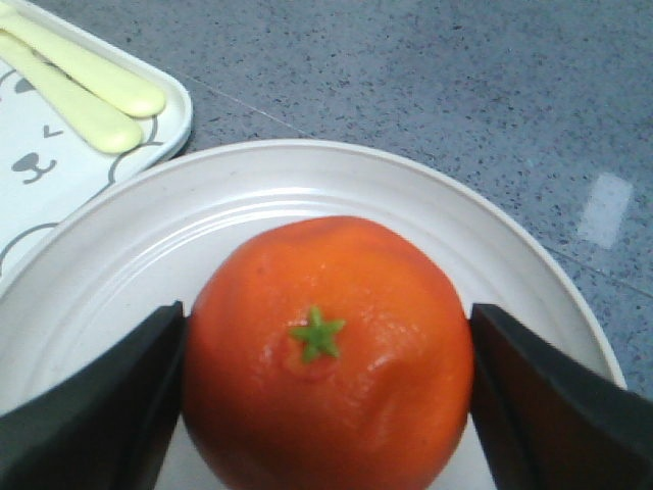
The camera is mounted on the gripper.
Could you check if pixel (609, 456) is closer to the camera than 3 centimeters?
no
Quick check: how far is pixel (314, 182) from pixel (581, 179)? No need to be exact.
13 centimeters
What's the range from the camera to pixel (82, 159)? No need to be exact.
22 centimeters
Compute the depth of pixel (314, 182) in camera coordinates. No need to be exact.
20 centimeters
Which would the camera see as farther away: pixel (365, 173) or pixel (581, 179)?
pixel (581, 179)
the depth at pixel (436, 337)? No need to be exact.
10 centimeters
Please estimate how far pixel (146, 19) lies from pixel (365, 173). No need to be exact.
18 centimeters
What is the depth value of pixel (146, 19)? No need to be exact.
29 centimeters
